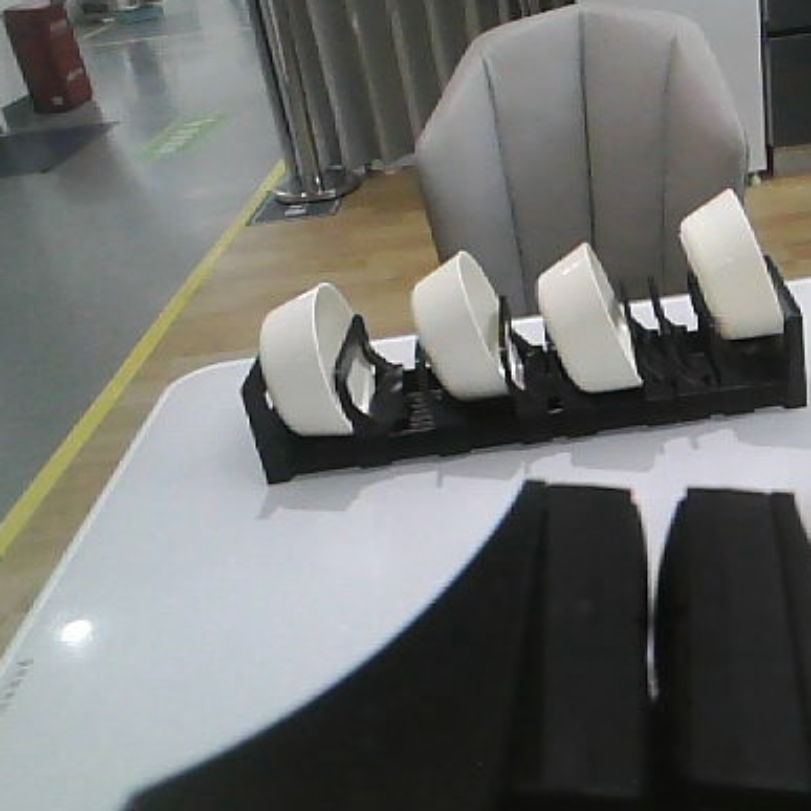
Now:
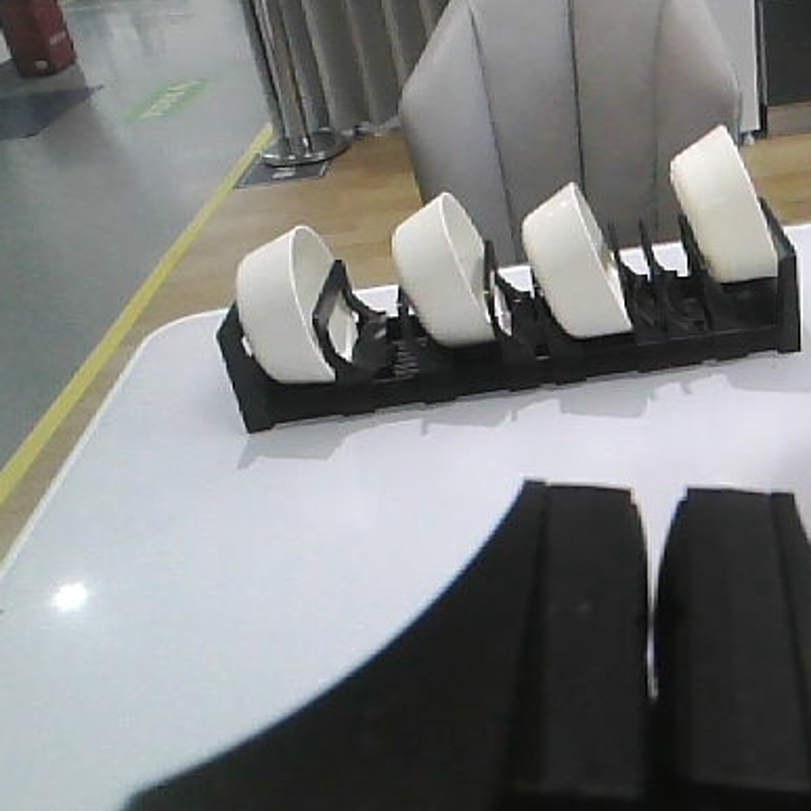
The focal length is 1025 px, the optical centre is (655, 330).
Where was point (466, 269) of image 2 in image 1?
[481, 325]
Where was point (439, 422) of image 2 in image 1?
[454, 474]
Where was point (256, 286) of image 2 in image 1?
[279, 341]
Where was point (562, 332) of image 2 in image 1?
[574, 386]
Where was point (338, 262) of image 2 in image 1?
[357, 317]
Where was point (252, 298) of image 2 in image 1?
[274, 353]
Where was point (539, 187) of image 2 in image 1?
[550, 235]
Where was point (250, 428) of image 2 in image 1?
[270, 479]
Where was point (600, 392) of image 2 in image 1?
[610, 446]
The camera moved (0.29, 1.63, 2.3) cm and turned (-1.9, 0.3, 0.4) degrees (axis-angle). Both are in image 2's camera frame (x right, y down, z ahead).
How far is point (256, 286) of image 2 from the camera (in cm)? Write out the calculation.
Same point in image 1: (279, 341)
Lens distortion: small
Without the rotation = (279, 341) rotated by (1.9, -0.3, -0.4) degrees = (273, 310)
Parallax in y = 310 - 286 = 24 px
Pixels from centre = 310 - 330 = -20 px
Depth = (focal length · move down - pixels from centre · move ahead) / parallax = (1025 · 1.63 - (-20) · 2.3) / 24 = (1670.75 - (-46)) / 24 = 1716.75 / 24 = 71.5 cm
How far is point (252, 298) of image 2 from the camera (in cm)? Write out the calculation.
Same point in image 1: (274, 353)
Lens distortion: small
Without the rotation = (274, 353) rotated by (1.9, -0.3, -0.4) degrees = (268, 322)
Parallax in y = 322 - 298 = 24 px
Pixels from centre = 322 - 330 = -8 px
Depth = (focal length · move down - pixels from centre · move ahead) / parallax = (1025 · 1.63 - (-8) · 2.3) / 24 = (1670.75 - (-18.4)) / 24 = 1689.15 / 24 = 70.4 cm
